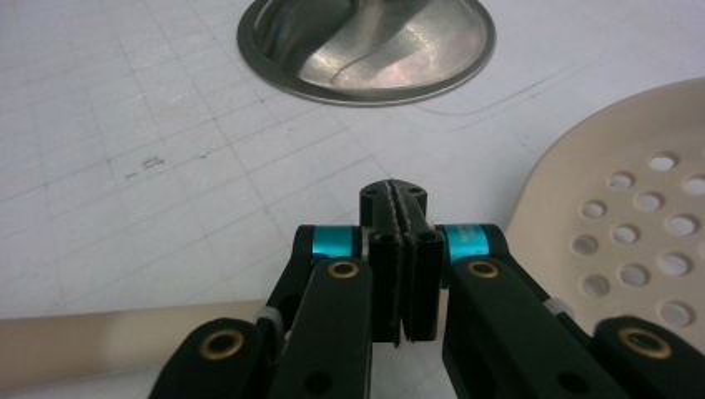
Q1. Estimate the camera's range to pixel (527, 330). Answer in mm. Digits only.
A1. 52

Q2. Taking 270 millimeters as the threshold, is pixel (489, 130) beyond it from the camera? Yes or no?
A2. No

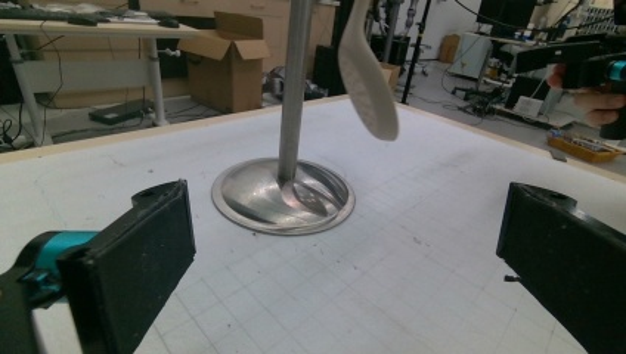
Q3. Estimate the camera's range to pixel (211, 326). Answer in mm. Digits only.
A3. 198

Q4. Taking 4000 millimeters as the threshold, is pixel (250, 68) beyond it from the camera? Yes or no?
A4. No

